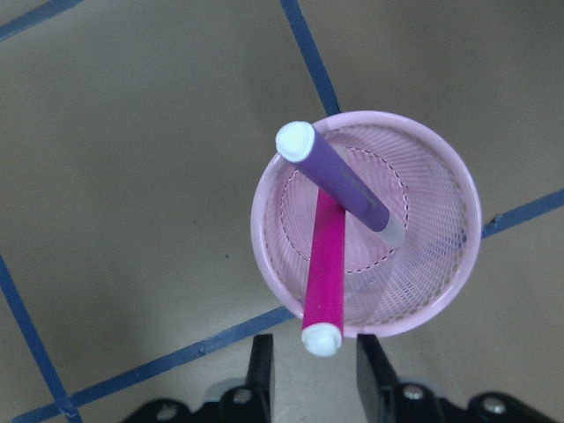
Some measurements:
The purple pen is at a depth of 5.5 inches.
The up/down move of the end effector in its own frame that lines it up with the purple pen is 3.3 inches up.
Seen from the wrist camera, the purple pen is offset from the fingertips by 0.2 inches to the left.
